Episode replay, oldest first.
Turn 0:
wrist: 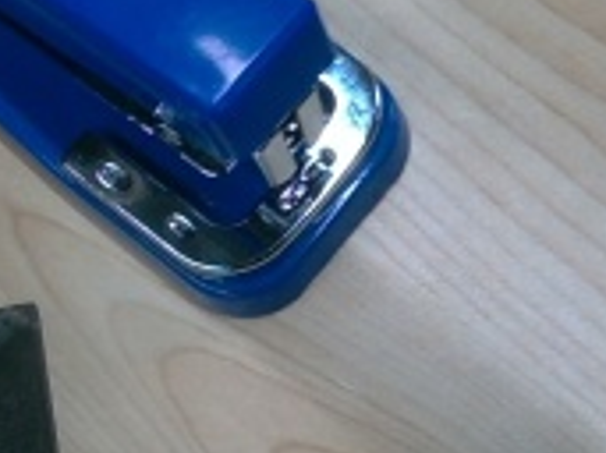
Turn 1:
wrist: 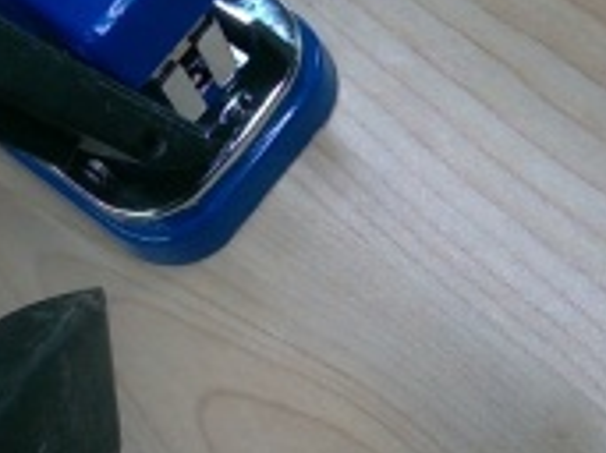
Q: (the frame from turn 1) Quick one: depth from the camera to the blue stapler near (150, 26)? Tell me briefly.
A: Looks like 4.3 in.
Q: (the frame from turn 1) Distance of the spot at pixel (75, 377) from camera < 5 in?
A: Yes.
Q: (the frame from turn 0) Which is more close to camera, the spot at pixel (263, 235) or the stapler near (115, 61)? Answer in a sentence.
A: Pretty sure it's the stapler near (115, 61).
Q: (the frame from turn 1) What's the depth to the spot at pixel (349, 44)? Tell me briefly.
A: About 6.6 in from the camera.
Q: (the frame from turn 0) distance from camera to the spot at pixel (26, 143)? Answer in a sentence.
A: The depth is 6.4 in.
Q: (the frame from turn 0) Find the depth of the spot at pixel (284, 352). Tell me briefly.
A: Estimated at 6.0 in.
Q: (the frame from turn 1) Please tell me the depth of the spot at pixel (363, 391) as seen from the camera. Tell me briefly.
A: Roughly 5.7 in.
